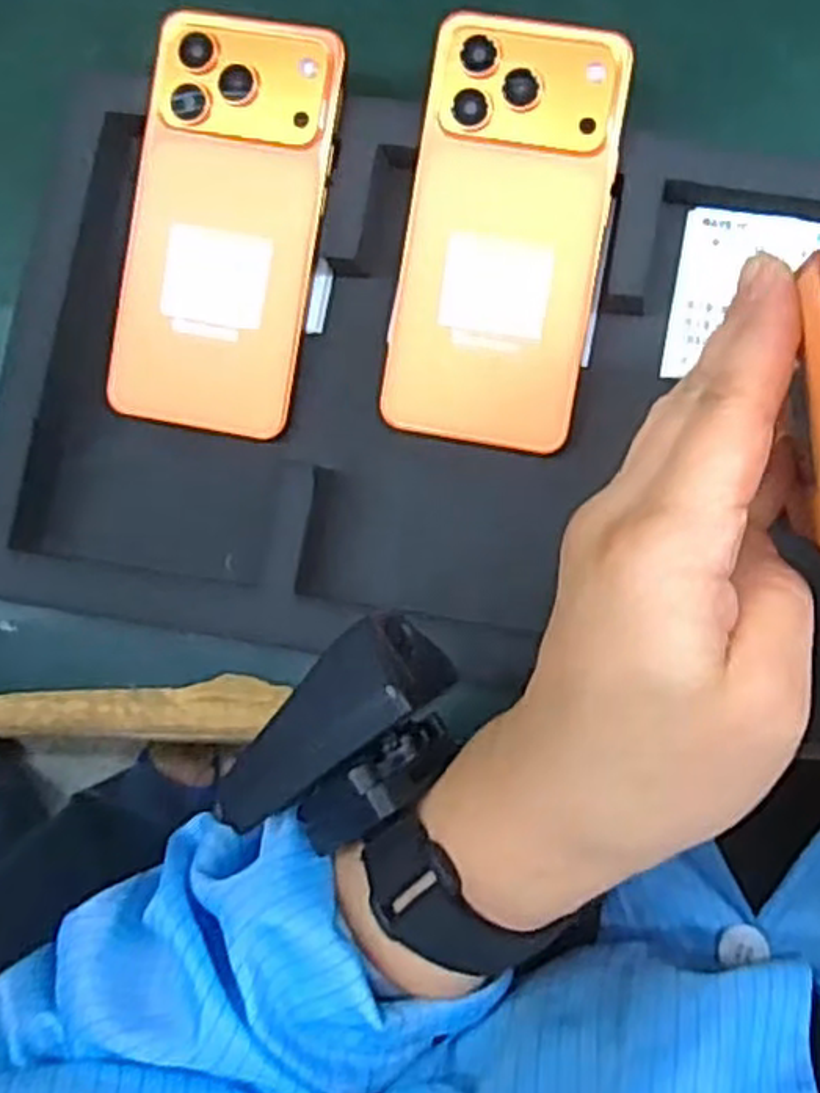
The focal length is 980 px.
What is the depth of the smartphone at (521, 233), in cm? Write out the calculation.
Edges: (540, 22), (471, 444)
Real size parallel to the image plane: about 16.7 cm
Apparent size = sqrt((540 - 471)^2 + (444 - 22)^2) = 428 px
Distance = focal length * real size / apparent size = 980 * 16.7 / 428 = 38.2 cm
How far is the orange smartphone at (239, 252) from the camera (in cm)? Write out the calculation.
Edges: (258, 19), (194, 430)
Real size parallel to the image plane: about 16.6 cm
Apparent size = sqrt((258 - 194)^2 + (430 - 19)^2) = 416 px
Distance = focal length * real size / apparent size = 980 * 16.6 / 416 = 39.1 cm
